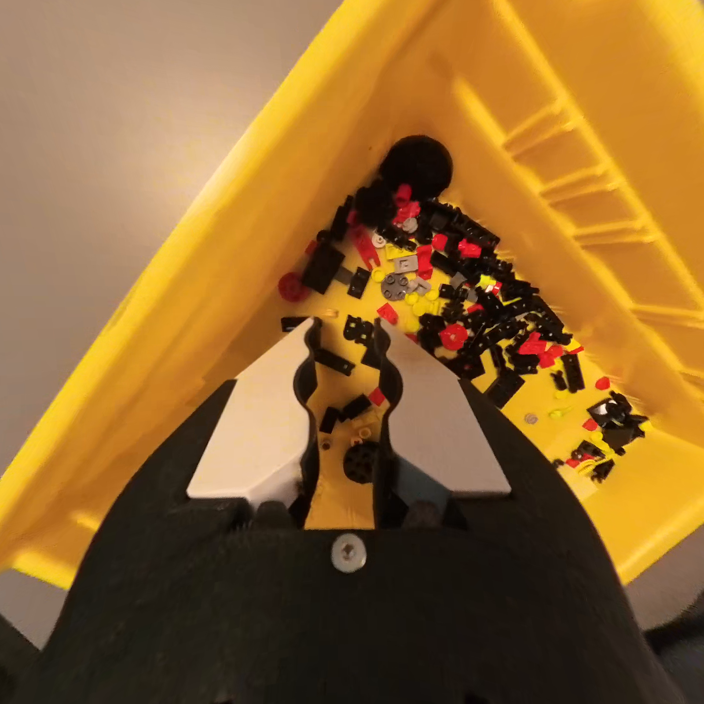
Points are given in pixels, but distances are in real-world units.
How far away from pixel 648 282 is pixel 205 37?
0.694ft

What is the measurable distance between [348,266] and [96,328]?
0.140 meters

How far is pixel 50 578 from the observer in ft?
0.292

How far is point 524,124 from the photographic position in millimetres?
97

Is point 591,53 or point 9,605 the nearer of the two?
point 591,53

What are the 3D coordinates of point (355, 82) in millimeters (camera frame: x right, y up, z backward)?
(1, 62, -68)

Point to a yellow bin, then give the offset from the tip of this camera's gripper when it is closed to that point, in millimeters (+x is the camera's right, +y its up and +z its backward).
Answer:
(228, 266), offset (-36, 9, 68)

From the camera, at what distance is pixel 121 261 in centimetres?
15.2

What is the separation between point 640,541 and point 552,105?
24.6 cm

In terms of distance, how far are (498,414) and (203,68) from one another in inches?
7.44

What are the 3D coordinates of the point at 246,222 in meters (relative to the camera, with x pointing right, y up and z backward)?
(-0.026, 0.032, -0.074)

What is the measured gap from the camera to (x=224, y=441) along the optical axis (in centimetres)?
7.4

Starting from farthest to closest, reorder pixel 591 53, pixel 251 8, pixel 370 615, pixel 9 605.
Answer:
1. pixel 9 605
2. pixel 251 8
3. pixel 591 53
4. pixel 370 615

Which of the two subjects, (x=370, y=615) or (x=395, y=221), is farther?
(x=395, y=221)

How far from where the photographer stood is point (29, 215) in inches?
5.58

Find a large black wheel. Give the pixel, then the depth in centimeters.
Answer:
(417, 165), 13.5 centimeters

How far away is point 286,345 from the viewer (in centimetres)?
11.2

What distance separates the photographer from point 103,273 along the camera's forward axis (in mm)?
152

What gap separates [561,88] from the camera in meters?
0.082
